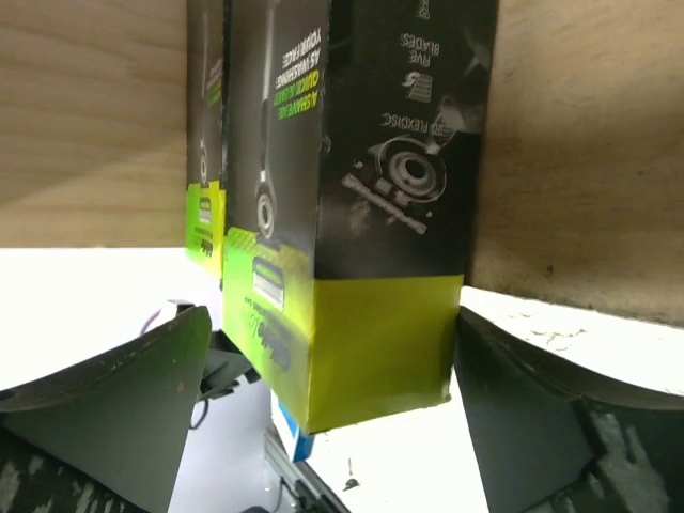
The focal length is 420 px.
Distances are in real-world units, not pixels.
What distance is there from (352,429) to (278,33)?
598 millimetres

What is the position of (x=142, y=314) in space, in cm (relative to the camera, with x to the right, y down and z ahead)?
(-40.5, 11.2, 83.6)

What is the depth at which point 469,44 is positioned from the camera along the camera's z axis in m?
0.119

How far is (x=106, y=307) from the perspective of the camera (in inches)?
31.61

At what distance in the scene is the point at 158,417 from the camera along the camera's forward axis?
0.348 feet

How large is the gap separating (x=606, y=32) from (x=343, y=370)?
0.348 feet

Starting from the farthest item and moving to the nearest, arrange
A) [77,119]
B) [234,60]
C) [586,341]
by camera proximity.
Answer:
[586,341] > [77,119] > [234,60]

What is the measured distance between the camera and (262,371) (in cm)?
15.2

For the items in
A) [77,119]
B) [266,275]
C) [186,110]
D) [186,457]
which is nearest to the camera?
[266,275]

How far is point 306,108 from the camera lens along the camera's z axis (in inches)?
4.48

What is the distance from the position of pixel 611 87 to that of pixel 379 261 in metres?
0.069

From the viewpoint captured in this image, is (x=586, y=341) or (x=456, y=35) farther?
(x=586, y=341)

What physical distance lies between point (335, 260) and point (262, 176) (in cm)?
5.3

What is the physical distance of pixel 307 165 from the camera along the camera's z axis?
0.114m

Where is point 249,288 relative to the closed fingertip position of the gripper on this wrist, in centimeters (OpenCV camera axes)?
(-3.1, -0.8, 1.4)

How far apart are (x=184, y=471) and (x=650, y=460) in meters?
1.018

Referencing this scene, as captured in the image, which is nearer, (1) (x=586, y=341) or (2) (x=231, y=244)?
(2) (x=231, y=244)

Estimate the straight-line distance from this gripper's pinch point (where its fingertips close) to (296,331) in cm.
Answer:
2.8

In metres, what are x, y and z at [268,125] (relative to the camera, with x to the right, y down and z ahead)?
(-0.026, -0.045, 0.141)

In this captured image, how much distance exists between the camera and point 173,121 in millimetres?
277

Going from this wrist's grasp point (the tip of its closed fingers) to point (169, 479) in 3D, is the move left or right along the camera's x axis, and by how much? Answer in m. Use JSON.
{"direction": "left", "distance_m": 0.042}

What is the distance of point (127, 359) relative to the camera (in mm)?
94

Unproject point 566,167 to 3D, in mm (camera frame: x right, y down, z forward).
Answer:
(56, -23, 105)

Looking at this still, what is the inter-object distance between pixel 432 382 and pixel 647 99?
9.4cm

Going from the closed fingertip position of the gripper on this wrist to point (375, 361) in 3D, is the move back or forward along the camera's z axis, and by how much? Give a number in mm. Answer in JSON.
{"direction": "back", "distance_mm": 26}

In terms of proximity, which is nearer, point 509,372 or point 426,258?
point 509,372

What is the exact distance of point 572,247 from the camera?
0.105 m
